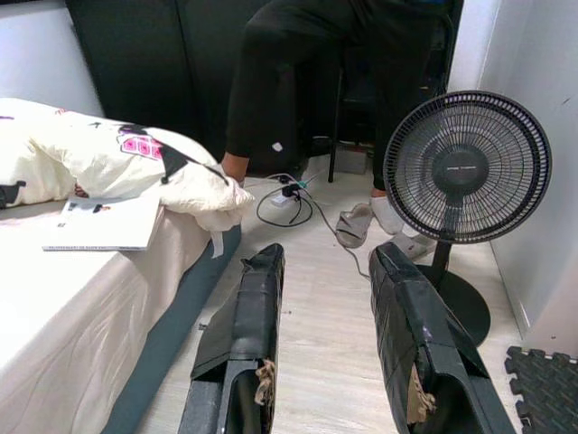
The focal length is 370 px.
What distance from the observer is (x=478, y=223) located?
32.42 inches

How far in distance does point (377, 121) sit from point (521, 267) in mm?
621

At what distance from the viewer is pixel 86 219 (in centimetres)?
75.8

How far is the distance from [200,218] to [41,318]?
0.387m

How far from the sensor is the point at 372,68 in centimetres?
109.7

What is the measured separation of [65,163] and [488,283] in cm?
118.6

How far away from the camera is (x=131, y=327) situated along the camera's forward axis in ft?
2.413

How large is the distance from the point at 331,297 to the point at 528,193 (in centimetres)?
60.1

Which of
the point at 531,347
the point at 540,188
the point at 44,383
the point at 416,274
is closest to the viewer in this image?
the point at 416,274

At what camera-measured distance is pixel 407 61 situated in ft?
3.399

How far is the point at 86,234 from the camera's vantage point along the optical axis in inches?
28.54

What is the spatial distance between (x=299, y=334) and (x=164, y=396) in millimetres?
374

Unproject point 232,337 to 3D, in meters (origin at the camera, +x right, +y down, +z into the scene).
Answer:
(-0.010, 0.023, 0.067)

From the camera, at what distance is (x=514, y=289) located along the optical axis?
1032 mm

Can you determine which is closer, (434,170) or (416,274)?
(416,274)

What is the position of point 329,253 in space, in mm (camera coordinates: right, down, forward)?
(142, 145, 1298)

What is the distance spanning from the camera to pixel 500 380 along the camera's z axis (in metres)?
0.900

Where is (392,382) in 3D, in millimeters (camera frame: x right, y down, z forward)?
(23, 37, 80)

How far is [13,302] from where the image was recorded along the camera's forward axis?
0.606 meters

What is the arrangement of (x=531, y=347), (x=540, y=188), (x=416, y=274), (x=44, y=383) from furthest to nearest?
(x=531, y=347) → (x=540, y=188) → (x=44, y=383) → (x=416, y=274)

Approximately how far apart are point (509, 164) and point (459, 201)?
126mm

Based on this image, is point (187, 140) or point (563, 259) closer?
point (563, 259)

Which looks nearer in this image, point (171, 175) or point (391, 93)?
point (171, 175)
